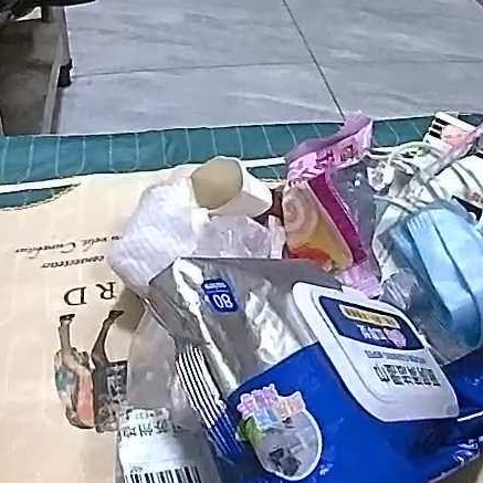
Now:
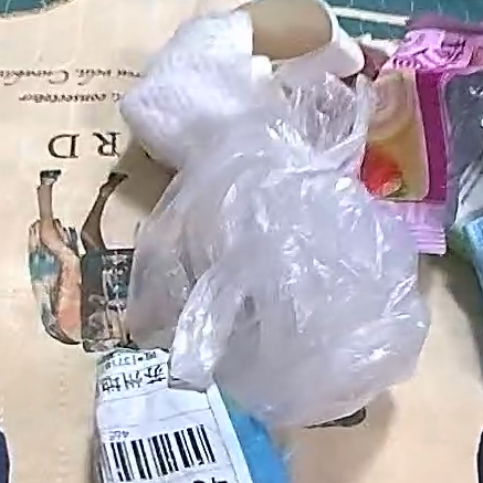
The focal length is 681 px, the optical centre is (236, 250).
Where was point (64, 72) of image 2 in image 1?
[72, 243]
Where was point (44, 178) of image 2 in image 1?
[62, 320]
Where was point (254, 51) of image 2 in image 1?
[195, 205]
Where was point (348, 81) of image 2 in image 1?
[261, 220]
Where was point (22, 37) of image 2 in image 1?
[38, 221]
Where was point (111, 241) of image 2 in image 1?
[112, 357]
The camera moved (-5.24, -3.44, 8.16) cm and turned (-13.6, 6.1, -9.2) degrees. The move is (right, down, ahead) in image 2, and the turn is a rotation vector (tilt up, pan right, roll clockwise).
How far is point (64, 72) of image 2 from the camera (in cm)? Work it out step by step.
In image 1: (72, 243)
Lens distortion: too large to triangulate
Depth ≈ 28.8 cm
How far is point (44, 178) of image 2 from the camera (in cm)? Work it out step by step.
In image 1: (62, 320)
Lens distortion: too large to triangulate
Depth ≈ 25.5 cm
